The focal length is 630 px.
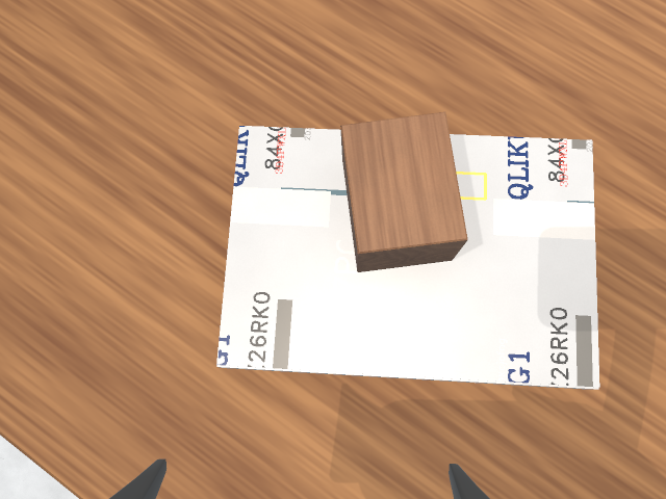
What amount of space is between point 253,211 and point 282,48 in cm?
11.0

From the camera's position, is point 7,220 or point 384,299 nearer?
point 384,299

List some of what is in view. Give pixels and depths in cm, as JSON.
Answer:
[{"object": "block", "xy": [402, 191], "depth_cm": 28.7}, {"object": "book", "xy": [423, 311], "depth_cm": 32.3}]

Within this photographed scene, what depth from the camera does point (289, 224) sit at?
335 millimetres

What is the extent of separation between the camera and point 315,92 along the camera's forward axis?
0.37 meters

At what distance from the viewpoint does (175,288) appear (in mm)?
351

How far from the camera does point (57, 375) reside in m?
0.34

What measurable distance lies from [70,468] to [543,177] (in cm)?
29.3

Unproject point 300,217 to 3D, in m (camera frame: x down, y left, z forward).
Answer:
(-0.017, 0.017, 0.336)

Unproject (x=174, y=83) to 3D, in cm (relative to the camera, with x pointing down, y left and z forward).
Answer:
(-9.9, 9.4, 37.8)

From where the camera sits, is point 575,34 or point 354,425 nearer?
point 354,425

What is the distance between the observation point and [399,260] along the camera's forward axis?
1.013ft

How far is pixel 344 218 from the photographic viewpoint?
13.18 inches

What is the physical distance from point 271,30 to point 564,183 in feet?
0.63

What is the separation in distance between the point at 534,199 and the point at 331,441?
166mm

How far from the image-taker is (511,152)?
0.34m

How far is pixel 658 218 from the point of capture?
0.35 metres

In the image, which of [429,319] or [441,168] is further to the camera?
[429,319]
